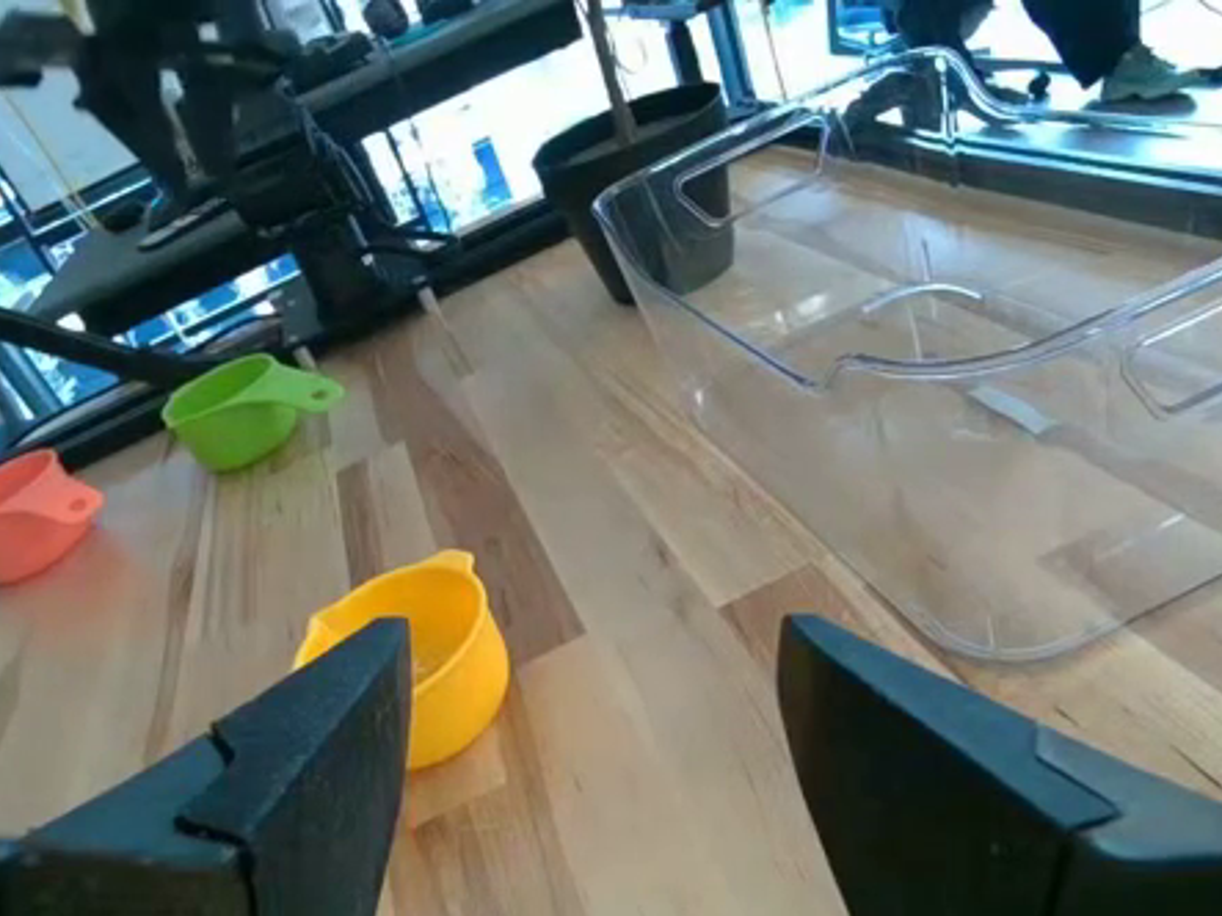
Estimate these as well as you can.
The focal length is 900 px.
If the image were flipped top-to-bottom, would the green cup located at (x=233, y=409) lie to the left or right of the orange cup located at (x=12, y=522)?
Right.
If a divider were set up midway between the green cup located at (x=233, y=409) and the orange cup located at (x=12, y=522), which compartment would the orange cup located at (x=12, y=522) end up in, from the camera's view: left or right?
Left.
